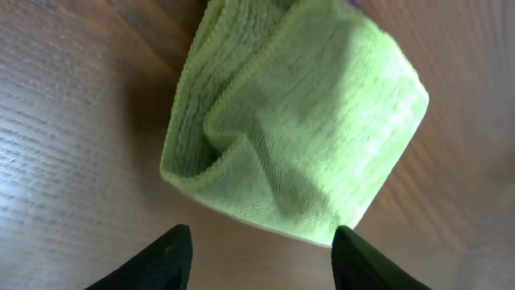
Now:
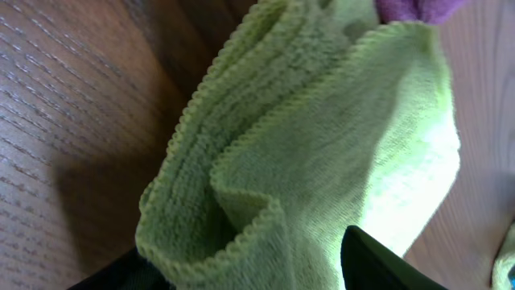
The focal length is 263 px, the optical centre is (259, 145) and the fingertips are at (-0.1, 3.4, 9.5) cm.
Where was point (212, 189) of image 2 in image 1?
[205, 136]
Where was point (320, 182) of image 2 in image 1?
[294, 123]
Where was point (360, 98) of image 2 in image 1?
[302, 54]
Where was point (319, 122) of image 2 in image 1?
[276, 77]
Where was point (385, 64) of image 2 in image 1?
[315, 25]
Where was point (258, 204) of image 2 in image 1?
[230, 141]
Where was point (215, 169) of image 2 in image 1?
[206, 123]
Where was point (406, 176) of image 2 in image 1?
[372, 110]
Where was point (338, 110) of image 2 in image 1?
[287, 66]
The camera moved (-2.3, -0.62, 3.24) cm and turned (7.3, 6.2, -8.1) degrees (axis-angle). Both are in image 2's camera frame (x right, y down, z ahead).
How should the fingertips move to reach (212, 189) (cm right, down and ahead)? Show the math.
Match in image 1: (205, 136)
Lens distortion: small
Corrected for the turn = (205, 136) rotated by (-7.3, -6.2, 8.1) degrees = (174, 160)
Shift in x = 174 - 212 = -38 px
Pixels from centre = 174 - 259 = -85 px
Depth = (focal length * move right - pixels from centre * move ahead) / shift = (263 * (-2.3) - (-85) * 3.24) / (-38) = (-604.9 - (-275.4)) / (-38) = -329.5 / (-38) = 8.7 cm
Right of the camera = (x - centre x) * depth / focal length = (212 - 259) * 8.7 / 263 = -1.6 cm
Down from the camera = (y - centre y) * depth / focal length = (189 - 145) * 8.7 / 263 = 1.5 cm
Offset = (right, down, depth) - fingertips = (-1.6, 1.5, 8.7) - (-0.1, 3.4, 9.5) = (-1.5, -1.9, -0.8) cm
Between the fingers? no
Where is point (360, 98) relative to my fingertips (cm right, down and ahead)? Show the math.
Match in image 1: (302, 54)
Lens distortion: small
Corrected for the turn = (302, 54) rotated by (-7.3, -6.2, 8.1) degrees = (282, 96)
Shift in x = 282 - 360 = -78 px
Pixels from centre = 282 - 259 = 23 px
Depth = (focal length * move right - pixels from centre * move ahead) / shift = (263 * (-2.3) - 23 * 3.24) / (-78) = (-604.9 - 74.52) / (-78) = -679.42 / (-78) = 8.7 cm
Right of the camera = (x - centre x) * depth / focal length = (360 - 259) * 8.7 / 263 = 3.3 cm
Down from the camera = (y - centre y) * depth / focal length = (98 - 145) * 8.7 / 263 = -1.6 cm
Offset = (right, down, depth) - fingertips = (3.3, -1.6, 8.7) - (-0.1, 3.4, 9.5) = (3.4, -5.0, -0.8) cm
Between the fingers? no
